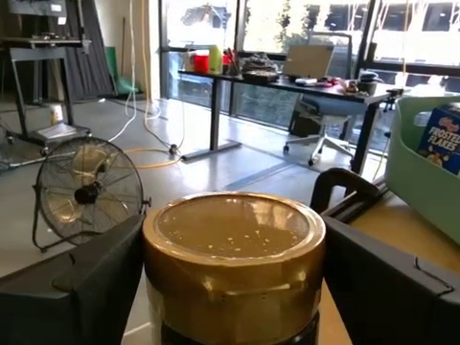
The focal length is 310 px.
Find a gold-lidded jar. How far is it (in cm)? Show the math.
Location: (235, 242)
Opposite edges: (146, 268), (321, 268)
Size in pixels = 321 - 146 = 175 px
Real size ≈ 4.9 cm
Distance = focal length × real size / size in pixels = 310 × 4.9 / 175 = 8.7 cm
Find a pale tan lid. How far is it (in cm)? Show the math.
Location: (220, 226)
Opposite edges: (146, 227), (324, 227)
Size in pixels = 324 - 146 = 178 px
Real size ≈ 5.3 cm
Distance = focal length × real size / size in pixels = 310 × 5.3 / 178 = 9.2 cm
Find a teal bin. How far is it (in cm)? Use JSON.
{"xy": [457, 206], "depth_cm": 32.6}
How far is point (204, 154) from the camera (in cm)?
296.7
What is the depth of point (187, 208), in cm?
10.8
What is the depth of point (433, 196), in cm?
35.4
